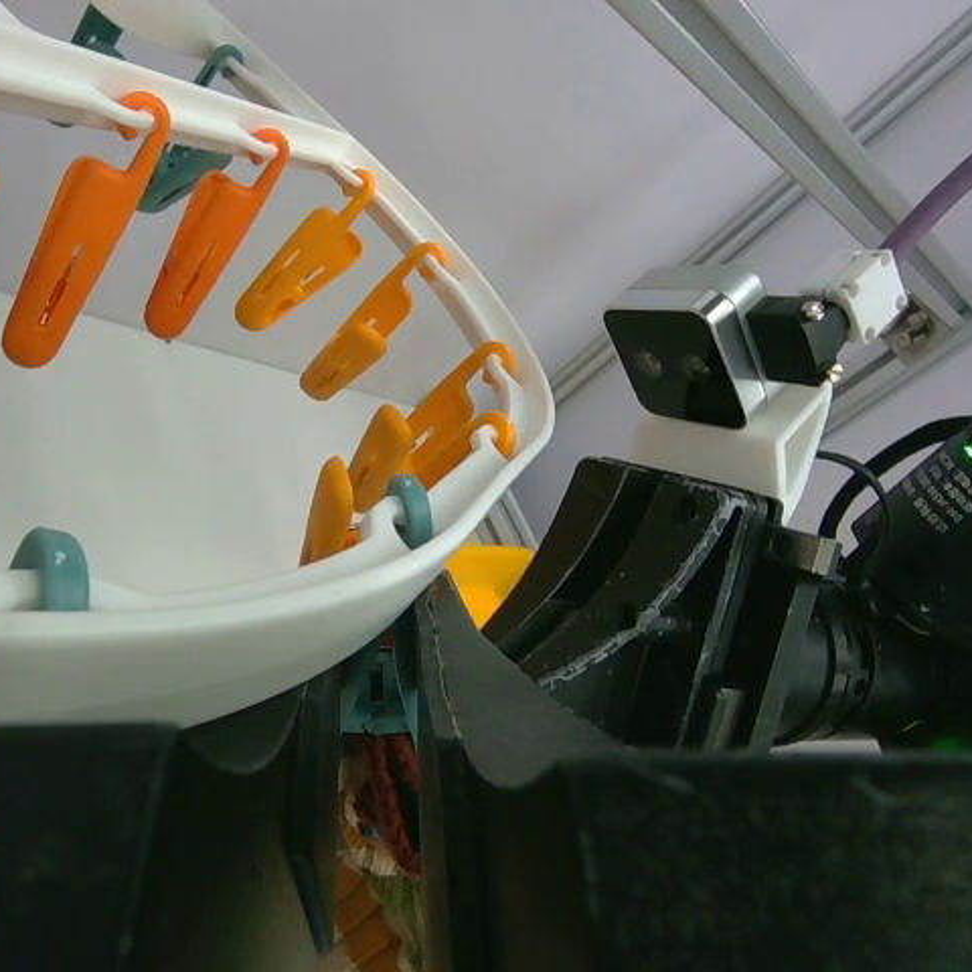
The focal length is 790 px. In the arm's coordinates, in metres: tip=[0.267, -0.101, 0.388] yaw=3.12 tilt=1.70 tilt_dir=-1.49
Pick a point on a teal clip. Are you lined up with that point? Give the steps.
Teal clip: pixel (49, 551)
Going straight down, the gripper lands at: (377, 589)
Error right in the image ≈ -0.059 m
Error up in the image ≈ -0.045 m (measured in the arm's xy plane; from this camera angle, the point appears above the landing spot)
Image right, in the arm's axes = (cos(yaw), sin(yaw)) = (cos(3.12), sin(3.12)) = (-1.000, 0.022)
Image up, in the arm's axes = (-sin(yaw), cos(yaw)) = (-0.022, -1.000)
Move = error right × image right + error up × image up = -0.059 × (-1.000, 0.022) + (-0.045) × (-0.022, -1.000) = (0.060, 0.044) m
Goal = tip + move = (0.267, -0.101) + (0.060, 0.044) = (0.327, -0.057) m
Distance to move = √(0.060² + 0.044²) = 0.074 m
Lined up (within 0.02 m)? 0.074 ≥ 0.02, so no
